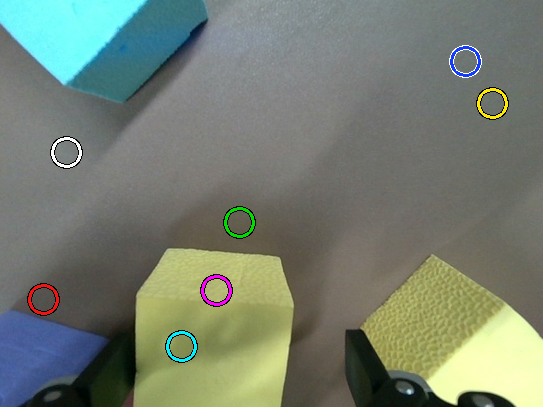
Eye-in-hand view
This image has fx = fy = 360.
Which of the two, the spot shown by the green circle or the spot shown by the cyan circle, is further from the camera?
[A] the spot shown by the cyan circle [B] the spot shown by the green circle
[B]
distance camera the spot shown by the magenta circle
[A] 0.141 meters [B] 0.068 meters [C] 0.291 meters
[A]
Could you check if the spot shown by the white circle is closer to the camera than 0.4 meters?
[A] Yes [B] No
[A]
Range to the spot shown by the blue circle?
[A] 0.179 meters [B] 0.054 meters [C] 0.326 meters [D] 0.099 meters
[A]
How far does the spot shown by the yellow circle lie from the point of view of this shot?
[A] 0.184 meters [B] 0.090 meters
[A]
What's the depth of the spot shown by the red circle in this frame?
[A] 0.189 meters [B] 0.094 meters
[A]
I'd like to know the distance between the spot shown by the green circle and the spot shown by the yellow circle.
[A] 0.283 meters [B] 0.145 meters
[B]
